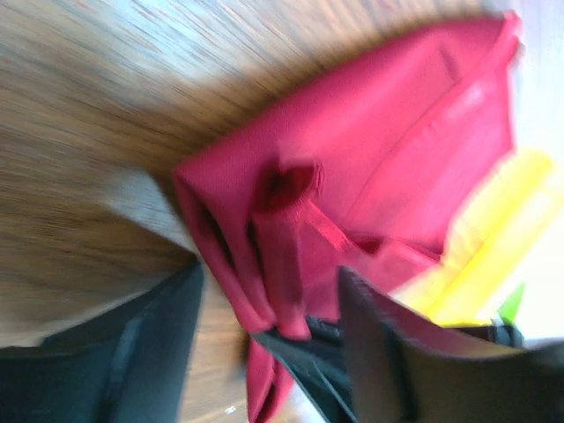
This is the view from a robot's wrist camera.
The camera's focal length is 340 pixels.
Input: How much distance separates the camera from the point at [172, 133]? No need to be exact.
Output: 11 cm
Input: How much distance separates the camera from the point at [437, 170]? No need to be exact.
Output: 24 cm
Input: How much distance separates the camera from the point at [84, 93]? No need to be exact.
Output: 9 cm
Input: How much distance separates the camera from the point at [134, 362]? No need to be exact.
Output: 8 cm
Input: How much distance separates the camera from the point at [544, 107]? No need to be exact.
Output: 33 cm
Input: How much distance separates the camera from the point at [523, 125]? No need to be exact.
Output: 32 cm
